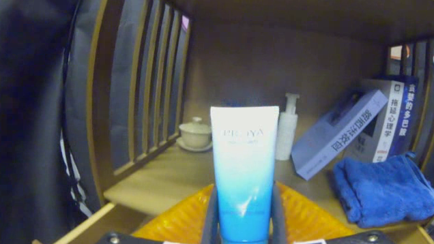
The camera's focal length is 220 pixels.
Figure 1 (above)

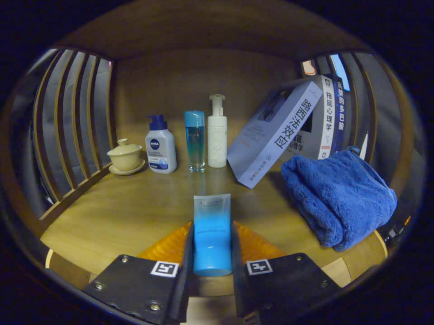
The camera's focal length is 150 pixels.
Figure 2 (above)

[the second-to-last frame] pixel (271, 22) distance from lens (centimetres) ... 46.7
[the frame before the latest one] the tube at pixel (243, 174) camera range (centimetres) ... 12.0
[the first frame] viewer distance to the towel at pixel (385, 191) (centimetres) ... 24.5
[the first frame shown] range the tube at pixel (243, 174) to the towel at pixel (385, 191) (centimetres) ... 27.5
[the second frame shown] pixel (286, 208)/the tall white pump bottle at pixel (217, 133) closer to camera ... pixel (286, 208)
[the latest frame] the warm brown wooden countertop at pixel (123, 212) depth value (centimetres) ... 16.7
